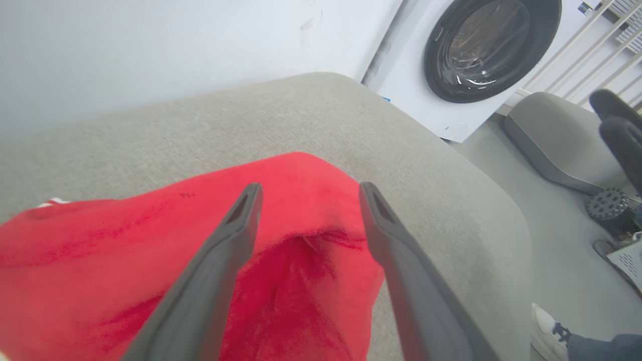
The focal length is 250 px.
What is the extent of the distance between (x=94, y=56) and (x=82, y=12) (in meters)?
0.061

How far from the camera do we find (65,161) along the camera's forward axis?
0.662 ft

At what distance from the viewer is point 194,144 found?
258 mm

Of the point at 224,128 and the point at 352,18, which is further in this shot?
the point at 352,18

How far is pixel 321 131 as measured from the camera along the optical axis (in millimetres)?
353

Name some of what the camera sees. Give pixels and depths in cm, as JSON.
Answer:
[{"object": "washing machine", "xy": [481, 50], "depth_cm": 103.4}]

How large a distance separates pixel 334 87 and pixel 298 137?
21.4 cm

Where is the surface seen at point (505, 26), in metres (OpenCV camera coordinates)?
(0.748, -0.591, 0.956)

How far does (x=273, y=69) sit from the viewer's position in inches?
25.53

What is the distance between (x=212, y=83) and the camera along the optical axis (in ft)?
1.750

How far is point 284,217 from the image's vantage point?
14.0 cm

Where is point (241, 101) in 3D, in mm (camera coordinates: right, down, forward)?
(-115, -103, 356)

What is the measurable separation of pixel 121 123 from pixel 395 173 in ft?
1.102

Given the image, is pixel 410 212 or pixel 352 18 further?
pixel 352 18

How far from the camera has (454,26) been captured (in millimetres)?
896

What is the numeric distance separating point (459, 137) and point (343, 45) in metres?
0.989

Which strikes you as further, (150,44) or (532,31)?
(532,31)

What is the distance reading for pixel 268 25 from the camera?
1.790ft
